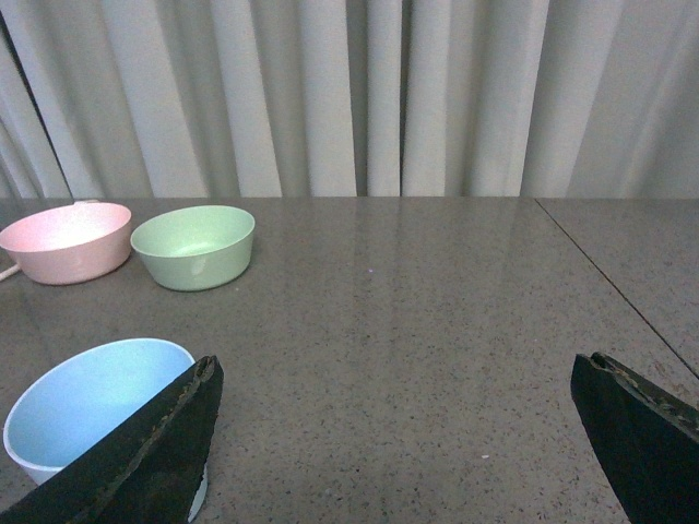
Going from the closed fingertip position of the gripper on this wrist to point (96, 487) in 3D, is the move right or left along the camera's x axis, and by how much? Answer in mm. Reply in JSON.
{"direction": "left", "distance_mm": 44}

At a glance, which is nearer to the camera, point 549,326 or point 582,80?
point 549,326

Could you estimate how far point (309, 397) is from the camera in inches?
11.86

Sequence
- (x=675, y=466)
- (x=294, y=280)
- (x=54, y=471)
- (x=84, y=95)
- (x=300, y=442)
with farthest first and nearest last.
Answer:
(x=84, y=95) → (x=294, y=280) → (x=300, y=442) → (x=54, y=471) → (x=675, y=466)

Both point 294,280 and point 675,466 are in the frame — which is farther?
point 294,280

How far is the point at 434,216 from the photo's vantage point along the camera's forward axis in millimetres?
567

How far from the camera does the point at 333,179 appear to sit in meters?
0.639

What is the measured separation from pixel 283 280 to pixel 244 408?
16.6cm

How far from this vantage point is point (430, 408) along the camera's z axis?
292 millimetres

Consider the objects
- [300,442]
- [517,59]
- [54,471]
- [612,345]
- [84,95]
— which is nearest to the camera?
[54,471]

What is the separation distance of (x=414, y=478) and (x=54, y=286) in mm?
395

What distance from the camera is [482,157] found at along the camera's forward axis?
621 mm

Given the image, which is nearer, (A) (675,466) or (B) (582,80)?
(A) (675,466)

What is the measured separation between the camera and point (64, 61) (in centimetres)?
57.9

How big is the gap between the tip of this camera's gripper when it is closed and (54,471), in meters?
0.144

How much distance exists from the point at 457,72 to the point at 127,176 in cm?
51.0

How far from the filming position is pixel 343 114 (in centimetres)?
59.1

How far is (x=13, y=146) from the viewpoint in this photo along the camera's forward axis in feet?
2.068

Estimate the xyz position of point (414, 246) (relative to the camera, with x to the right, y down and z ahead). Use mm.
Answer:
(74, -24, 499)

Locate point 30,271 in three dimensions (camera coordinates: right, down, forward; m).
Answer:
(-0.316, 0.004, 0.425)

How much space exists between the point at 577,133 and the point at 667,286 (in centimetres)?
26.8

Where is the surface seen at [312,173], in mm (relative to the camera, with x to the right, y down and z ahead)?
(-55, -138, 640)

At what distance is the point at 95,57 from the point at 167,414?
66.4 cm

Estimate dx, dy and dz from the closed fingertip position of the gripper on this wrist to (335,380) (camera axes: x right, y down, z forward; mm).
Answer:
(-18, 60, 215)

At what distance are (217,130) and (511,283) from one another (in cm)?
46.0

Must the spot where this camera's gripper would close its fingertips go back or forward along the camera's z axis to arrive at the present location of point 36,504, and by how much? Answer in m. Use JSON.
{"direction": "back", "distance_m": 0.042}

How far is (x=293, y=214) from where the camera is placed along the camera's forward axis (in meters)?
0.580
